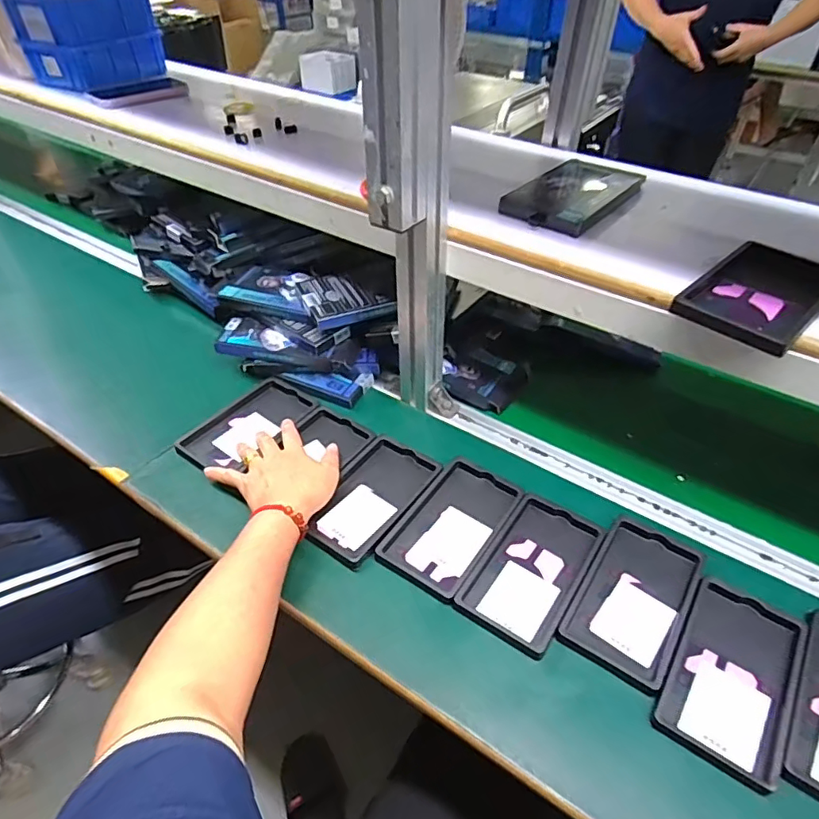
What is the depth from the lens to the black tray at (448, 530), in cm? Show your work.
Opposite edges: (486, 472), (410, 580)
Real span parallel to the image plane: about 14.0 cm
Span in pixels = sqrt((486 - 410)^2 + (580 - 472)^2) = 132 px
Focal length: about 530 px
Distance = focal length * real span / span in pixels = 530 * 14.0 / 132 = 56.2 cm
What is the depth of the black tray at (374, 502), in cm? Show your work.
Opposite edges: (414, 452), (326, 551)
Real span parallel to the image plane: about 14.6 cm
Span in pixels = sqrt((414 - 326)^2 + (551 - 452)^2) = 132 px
Distance = focal length * real span / span in pixels = 530 * 14.6 / 132 = 58.6 cm
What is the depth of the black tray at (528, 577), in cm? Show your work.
Opposite edges: (573, 515), (496, 633)
Real span parallel to the image plane: about 14.0 cm
Span in pixels = sqrt((573 - 496)^2 + (633 - 515)^2) = 141 px
Distance = focal length * real span / span in pixels = 530 * 14.0 / 141 = 52.6 cm
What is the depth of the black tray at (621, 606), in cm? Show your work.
Opposite edges: (671, 541), (605, 666)
Real span parallel to the image plane: about 13.6 cm
Span in pixels = sqrt((671 - 605)^2 + (666 - 541)^2) = 141 px
Distance = focal length * real span / span in pixels = 530 * 13.6 / 141 = 51.1 cm
